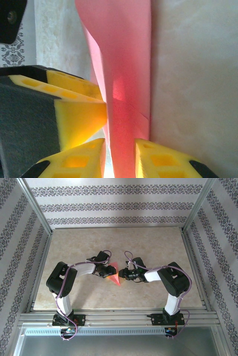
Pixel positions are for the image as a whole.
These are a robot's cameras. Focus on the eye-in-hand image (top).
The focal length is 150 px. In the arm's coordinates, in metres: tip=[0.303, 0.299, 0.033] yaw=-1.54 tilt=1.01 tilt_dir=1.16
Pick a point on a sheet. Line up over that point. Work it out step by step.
Sheet: pixel (126, 74)
Going straight down, the gripper lands at: (143, 138)
Gap right in the image ≈ -0.014 m
Gap up in the image ≈ 0.045 m
Image right, in the arm's axes = (cos(yaw), sin(yaw)) = (cos(-1.54), sin(-1.54)) = (0.031, -1.000)
Image up, in the arm's axes = (-sin(yaw), cos(yaw)) = (1.000, 0.031)
Move = gap right × image right + gap up × image up = -0.014 × (0.031, -1.000) + 0.045 × (1.000, 0.031) = (0.045, 0.015) m
Goal = tip + move = (0.303, 0.299) + (0.045, 0.015) = (0.348, 0.314) m
Distance to move = √(0.045² + 0.015²) = 0.047 m
Already lined up (within 0.02 m)? 0.047 ≥ 0.02, so no
